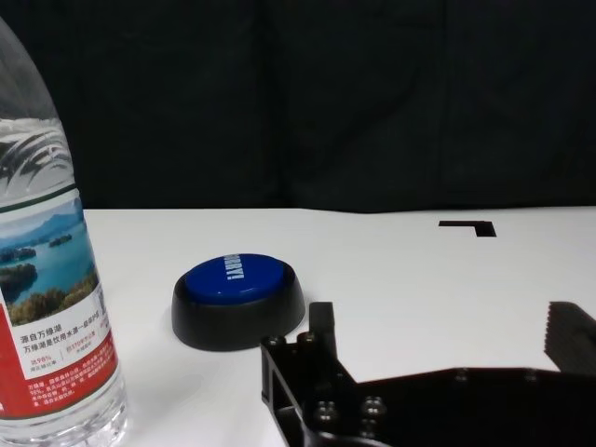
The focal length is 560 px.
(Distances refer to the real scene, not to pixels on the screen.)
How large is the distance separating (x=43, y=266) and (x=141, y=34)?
0.388 m

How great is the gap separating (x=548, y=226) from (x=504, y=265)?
99 millimetres

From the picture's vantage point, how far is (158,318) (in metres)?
0.386

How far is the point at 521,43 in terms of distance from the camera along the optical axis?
47.6cm

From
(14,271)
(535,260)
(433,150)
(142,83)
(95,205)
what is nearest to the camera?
(14,271)

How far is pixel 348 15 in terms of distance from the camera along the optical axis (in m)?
0.502

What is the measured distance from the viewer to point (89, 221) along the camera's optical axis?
0.608 metres

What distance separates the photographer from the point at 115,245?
1.749 feet

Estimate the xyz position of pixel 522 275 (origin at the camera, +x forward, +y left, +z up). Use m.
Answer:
(0.409, -0.156, -0.032)

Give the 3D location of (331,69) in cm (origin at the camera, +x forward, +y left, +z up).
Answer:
(52.7, -2.3, 15.1)

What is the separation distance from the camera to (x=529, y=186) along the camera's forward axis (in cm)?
53.2

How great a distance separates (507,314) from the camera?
1.173ft

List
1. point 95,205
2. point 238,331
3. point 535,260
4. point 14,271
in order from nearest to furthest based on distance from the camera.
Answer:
1. point 14,271
2. point 238,331
3. point 535,260
4. point 95,205

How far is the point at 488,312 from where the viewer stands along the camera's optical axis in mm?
362

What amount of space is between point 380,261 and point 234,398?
19.5cm

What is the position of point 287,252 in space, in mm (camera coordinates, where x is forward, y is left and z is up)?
(483, 17, -19)

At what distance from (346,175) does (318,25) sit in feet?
0.468

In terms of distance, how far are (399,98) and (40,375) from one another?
39.3cm

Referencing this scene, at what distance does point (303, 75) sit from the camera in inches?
21.30

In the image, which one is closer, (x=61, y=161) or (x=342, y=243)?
(x=61, y=161)

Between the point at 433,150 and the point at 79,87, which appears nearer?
the point at 433,150

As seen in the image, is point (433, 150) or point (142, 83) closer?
point (433, 150)

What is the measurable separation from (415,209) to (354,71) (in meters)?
0.146
